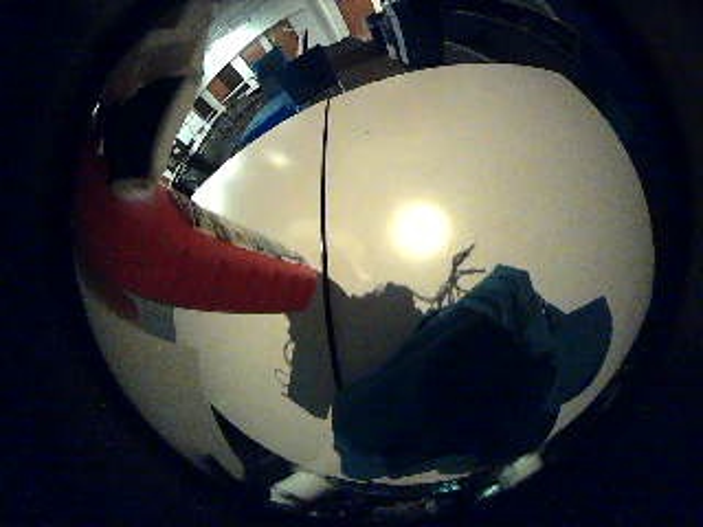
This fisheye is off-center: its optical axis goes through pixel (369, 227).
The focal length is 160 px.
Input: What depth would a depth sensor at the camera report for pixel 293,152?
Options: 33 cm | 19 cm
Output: 33 cm
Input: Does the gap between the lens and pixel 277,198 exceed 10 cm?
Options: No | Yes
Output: Yes
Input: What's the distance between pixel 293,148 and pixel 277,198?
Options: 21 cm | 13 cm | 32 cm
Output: 13 cm
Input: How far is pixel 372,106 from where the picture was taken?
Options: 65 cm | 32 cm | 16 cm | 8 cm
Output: 32 cm
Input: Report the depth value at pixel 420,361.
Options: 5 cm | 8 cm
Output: 8 cm
